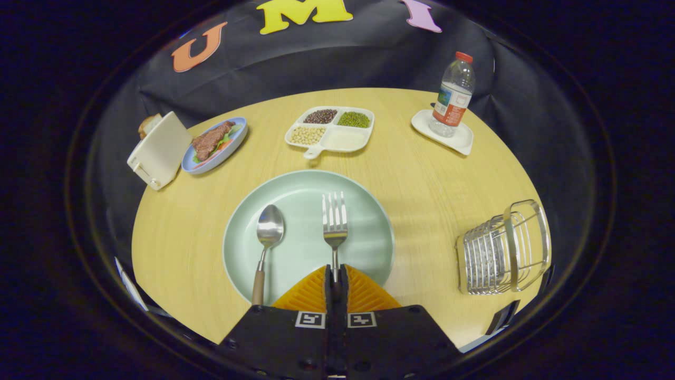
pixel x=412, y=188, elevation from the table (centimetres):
0.0
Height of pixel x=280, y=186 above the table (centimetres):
1.7
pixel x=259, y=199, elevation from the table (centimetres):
1.6
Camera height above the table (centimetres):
19.1
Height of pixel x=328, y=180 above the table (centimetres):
1.8
